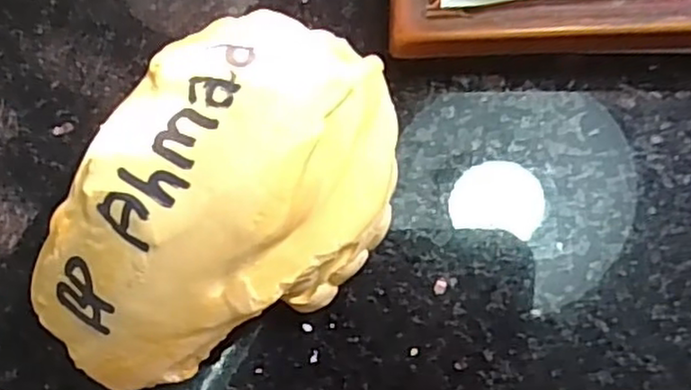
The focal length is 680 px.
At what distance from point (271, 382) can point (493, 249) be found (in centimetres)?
4.9

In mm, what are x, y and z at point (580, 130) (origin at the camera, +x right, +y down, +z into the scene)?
(43, -12, 138)

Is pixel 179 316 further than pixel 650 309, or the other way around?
pixel 650 309

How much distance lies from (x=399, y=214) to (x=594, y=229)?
3.5 centimetres

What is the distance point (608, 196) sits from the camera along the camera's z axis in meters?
0.14

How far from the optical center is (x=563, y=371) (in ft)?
0.43

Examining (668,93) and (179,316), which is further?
(668,93)

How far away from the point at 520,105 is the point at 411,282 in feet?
0.13

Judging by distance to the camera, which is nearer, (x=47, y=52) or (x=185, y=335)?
(x=185, y=335)

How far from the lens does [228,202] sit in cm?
9.7

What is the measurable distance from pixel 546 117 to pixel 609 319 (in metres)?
0.04

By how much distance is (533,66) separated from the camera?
0.458ft

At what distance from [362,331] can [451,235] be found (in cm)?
2.5

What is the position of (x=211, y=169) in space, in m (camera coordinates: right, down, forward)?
(-0.020, -0.004, 0.098)

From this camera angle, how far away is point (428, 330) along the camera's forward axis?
0.13m

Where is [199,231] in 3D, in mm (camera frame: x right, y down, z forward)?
(-22, 5, 97)

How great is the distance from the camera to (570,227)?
0.442 ft

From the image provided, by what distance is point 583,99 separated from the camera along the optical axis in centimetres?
13.9

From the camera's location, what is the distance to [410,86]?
0.452 ft

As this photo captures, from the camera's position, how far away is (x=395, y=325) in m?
0.13

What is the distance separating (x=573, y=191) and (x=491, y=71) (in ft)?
0.09
